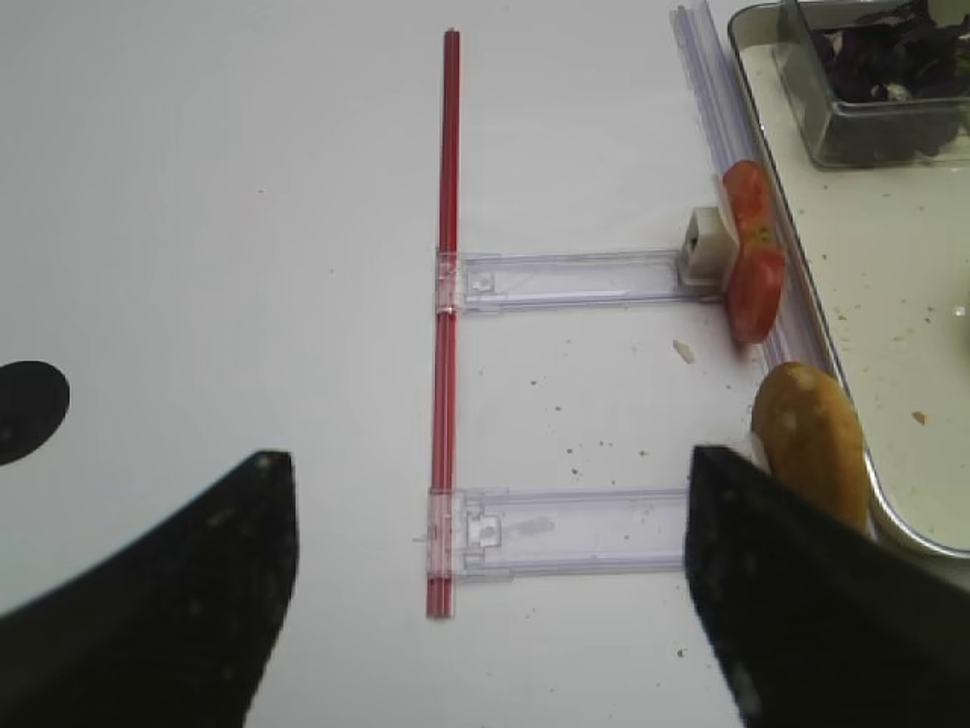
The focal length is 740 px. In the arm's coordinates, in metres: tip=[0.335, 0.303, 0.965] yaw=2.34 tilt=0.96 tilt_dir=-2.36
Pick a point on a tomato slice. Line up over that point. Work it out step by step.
Tomato slice: pixel (760, 272)
Where the gripper would land: (496, 691)
Error right in the image ≈ 0.122 m
Error up in the image ≈ 0.163 m
Image right, in the arm's axes = (cos(yaw), sin(yaw)) = (cos(2.34), sin(2.34)) = (-0.696, 0.718)
Image up, in the arm's axes = (-sin(yaw), cos(yaw)) = (-0.718, -0.696)
Move = error right × image right + error up × image up = 0.122 × (-0.696, 0.718) + 0.163 × (-0.718, -0.696) = (-0.202, -0.026) m
Target = tip + move = (0.335, 0.303) + (-0.202, -0.026) = (0.133, 0.277) m
Length of the move = √((-0.202)² + (-0.026)²) = 0.204 m
Lined up already (within 0.02 m)? 0.204 ≥ 0.02, so no
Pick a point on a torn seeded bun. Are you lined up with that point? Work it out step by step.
Torn seeded bun: pixel (804, 417)
Where the gripper would land: (496, 691)
Error right in the image ≈ 0.117 m
Error up in the image ≈ 0.082 m
Image right, in the arm's axes = (cos(yaw), sin(yaw)) = (cos(2.34), sin(2.34)) = (-0.696, 0.718)
Image up, in the arm's axes = (-sin(yaw), cos(yaw)) = (-0.718, -0.696)
Move = error right × image right + error up × image up = 0.117 × (-0.696, 0.718) + 0.082 × (-0.718, -0.696) = (-0.140, 0.027) m
Target = tip + move = (0.335, 0.303) + (-0.140, 0.027) = (0.195, 0.330) m
Length of the move = √((-0.140)² + 0.027²) = 0.143 m
Lined up (within 0.02 m)? 0.143 ≥ 0.02, so no
